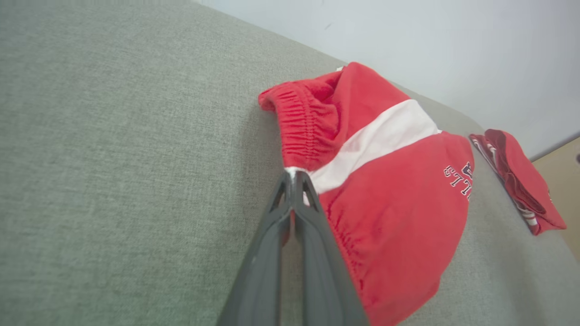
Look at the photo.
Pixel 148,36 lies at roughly 7.6 inches from the camera.
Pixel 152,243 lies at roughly 4.5 inches from the camera.
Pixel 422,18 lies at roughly 19.3 inches from the camera.
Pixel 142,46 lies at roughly 7.1 inches from the camera.
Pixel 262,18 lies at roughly 18.2 inches from the camera.
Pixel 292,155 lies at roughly 4.5 inches from the camera.
